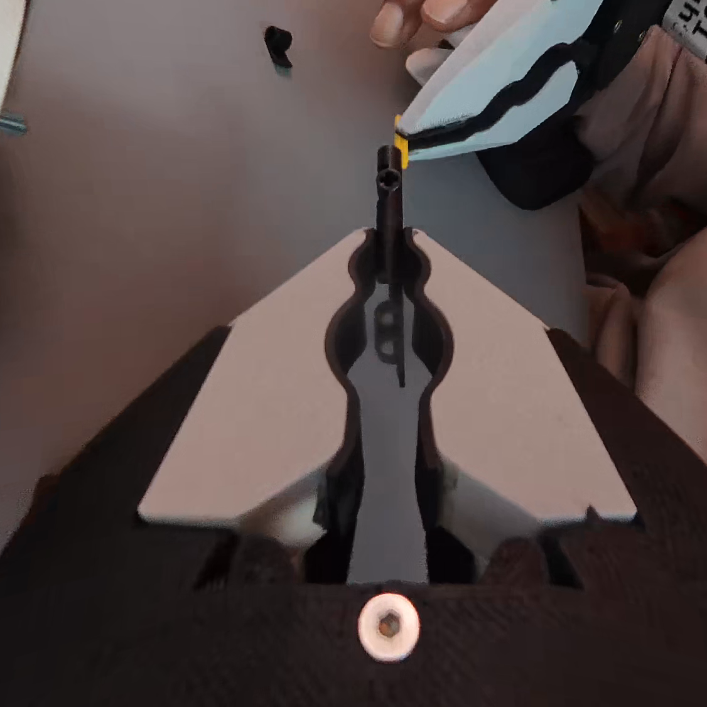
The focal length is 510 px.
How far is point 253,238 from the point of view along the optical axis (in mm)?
162

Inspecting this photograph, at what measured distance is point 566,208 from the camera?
1.186 feet

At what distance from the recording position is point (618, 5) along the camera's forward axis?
174 millimetres

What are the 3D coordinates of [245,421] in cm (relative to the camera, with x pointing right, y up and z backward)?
(-1.6, -0.9, -8.0)

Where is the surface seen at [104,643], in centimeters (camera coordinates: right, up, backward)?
(-2.4, -2.7, -5.5)

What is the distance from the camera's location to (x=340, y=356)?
3.87 inches

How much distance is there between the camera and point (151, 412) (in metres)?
0.083

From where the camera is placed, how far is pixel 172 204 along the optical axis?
0.145 m

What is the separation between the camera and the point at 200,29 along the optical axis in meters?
0.165

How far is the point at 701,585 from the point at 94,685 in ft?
0.207

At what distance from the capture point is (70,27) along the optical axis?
0.443 ft

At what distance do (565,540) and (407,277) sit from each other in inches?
3.00

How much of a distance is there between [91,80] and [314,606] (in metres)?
0.146

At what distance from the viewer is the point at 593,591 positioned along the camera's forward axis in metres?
0.059

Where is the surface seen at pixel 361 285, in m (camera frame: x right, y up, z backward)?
(0.002, 0.017, -0.116)
